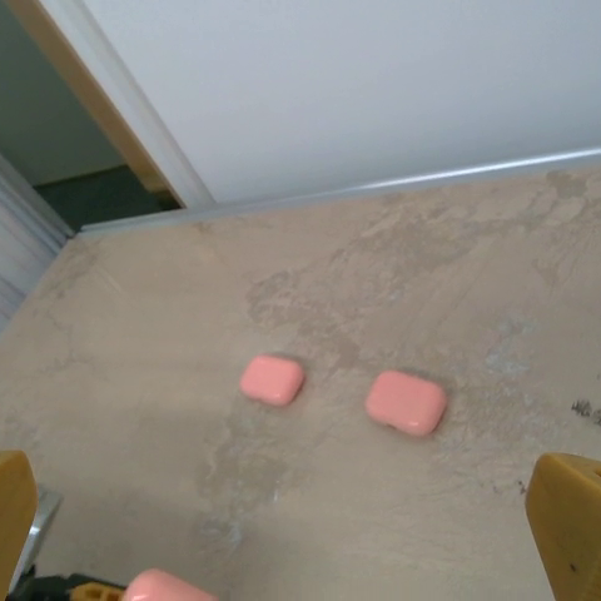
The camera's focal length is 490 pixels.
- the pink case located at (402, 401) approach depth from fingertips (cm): 24
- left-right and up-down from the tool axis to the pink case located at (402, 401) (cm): right: 9; down: 17
